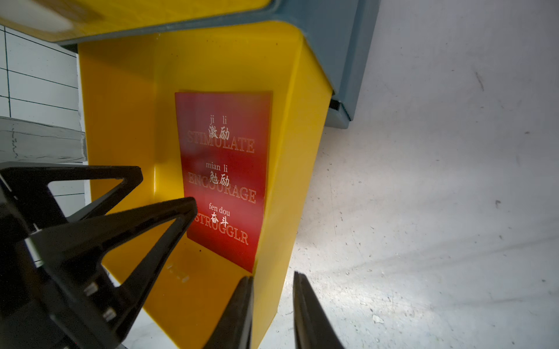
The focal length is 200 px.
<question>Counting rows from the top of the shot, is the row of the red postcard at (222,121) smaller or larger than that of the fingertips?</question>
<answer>Smaller</answer>
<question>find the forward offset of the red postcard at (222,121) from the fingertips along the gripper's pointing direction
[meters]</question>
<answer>0.101 meters</answer>
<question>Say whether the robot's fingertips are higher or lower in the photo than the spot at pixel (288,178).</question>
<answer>Lower</answer>
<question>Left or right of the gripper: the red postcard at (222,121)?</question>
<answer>Left</answer>
